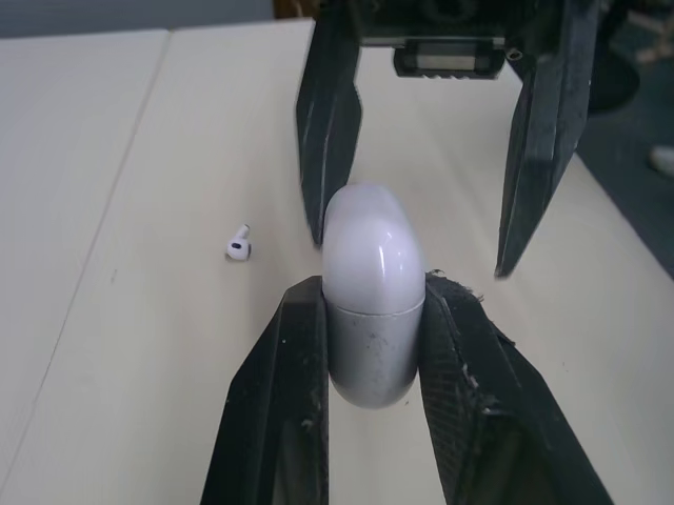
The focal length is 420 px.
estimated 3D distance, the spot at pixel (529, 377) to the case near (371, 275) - 3.0 centimetres
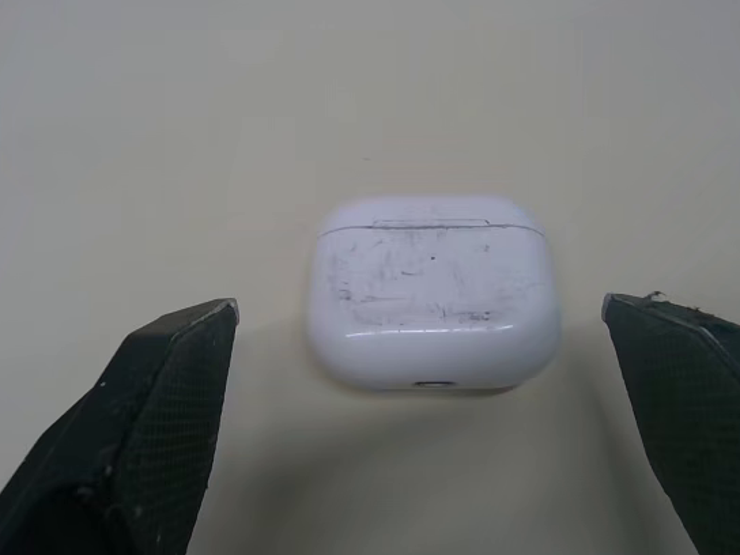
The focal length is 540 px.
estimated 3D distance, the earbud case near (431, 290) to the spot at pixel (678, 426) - 4.4 centimetres
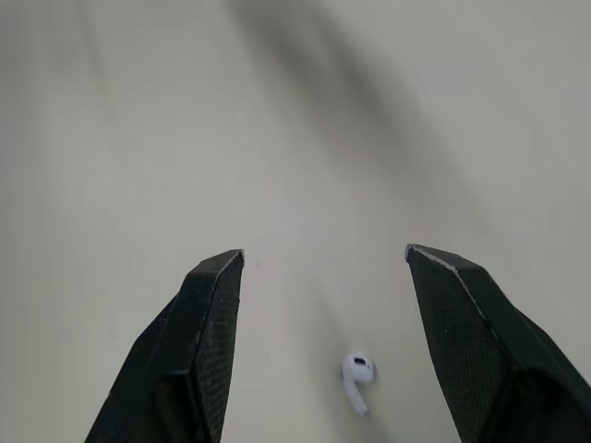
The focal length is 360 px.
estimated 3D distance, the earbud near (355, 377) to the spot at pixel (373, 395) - 1.1 centimetres
